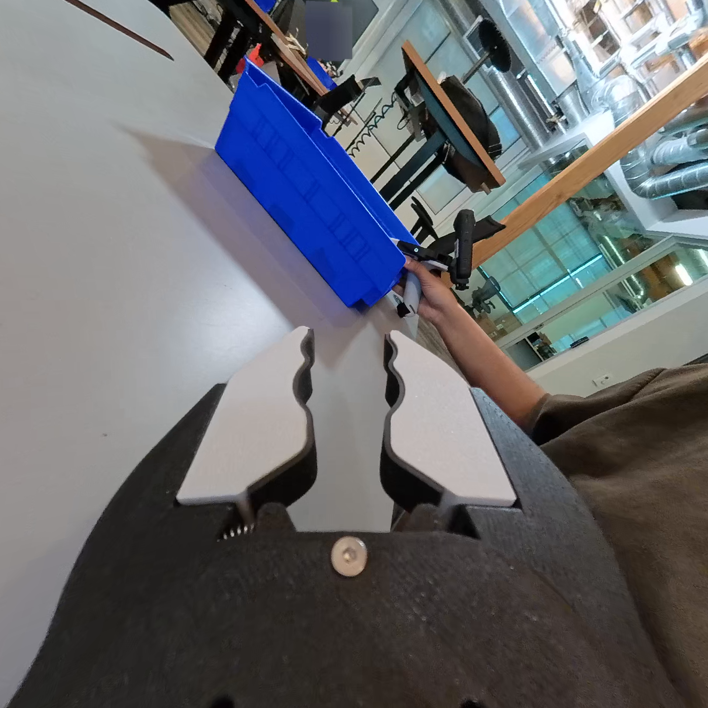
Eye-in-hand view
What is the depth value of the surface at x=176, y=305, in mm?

201 millimeters.

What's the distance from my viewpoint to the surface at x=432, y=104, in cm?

140.6 centimeters.

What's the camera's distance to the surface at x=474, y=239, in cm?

180.7 centimeters.

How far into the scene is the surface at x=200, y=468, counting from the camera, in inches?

2.7 inches.

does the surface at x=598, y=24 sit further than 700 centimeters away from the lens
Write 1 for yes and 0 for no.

0

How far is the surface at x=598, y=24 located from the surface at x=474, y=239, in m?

3.544 meters.

